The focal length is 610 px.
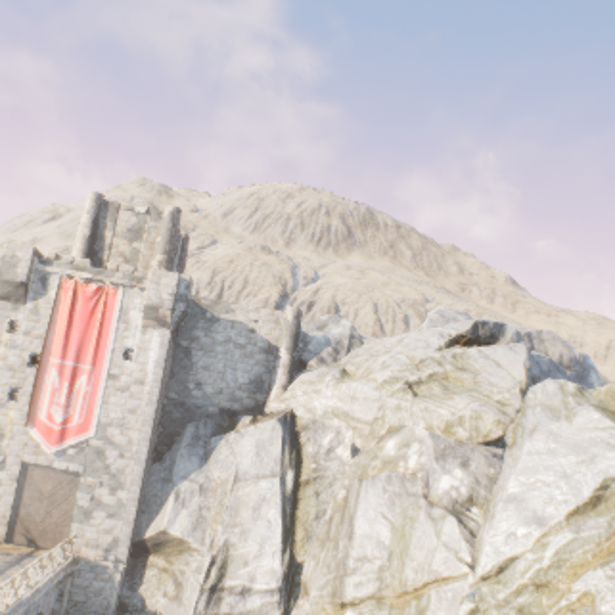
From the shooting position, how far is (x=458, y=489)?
2374 cm

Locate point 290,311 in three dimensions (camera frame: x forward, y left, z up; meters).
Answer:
(34.97, 1.04, -0.37)

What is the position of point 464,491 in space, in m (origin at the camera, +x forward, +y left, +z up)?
(23.62, -6.06, -7.23)

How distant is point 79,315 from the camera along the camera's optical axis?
101ft

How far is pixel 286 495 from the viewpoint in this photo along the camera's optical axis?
2921 centimetres

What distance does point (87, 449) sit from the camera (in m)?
30.0

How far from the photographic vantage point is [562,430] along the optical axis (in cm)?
2297

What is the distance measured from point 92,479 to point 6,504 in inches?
171

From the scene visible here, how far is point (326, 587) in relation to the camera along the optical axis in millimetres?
25205

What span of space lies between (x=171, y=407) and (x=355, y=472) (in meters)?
11.2

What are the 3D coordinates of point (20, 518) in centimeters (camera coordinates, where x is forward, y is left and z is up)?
(2926, 1429, -1056)

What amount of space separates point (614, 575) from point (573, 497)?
285cm

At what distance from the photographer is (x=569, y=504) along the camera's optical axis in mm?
20619

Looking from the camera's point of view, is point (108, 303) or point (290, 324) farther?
point (290, 324)

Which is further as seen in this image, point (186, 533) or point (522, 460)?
point (186, 533)

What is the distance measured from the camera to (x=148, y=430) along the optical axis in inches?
1197

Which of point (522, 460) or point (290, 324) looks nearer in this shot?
point (522, 460)

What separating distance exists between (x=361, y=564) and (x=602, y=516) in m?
8.99

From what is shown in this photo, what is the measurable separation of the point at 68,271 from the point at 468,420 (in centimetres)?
2115

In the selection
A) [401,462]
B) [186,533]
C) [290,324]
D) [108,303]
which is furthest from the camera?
[290,324]

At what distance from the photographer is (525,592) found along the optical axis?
19.5 metres

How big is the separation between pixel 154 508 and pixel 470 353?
18.4 meters

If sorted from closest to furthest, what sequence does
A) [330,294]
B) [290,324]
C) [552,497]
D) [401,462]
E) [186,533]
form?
[552,497] < [401,462] < [186,533] < [290,324] < [330,294]
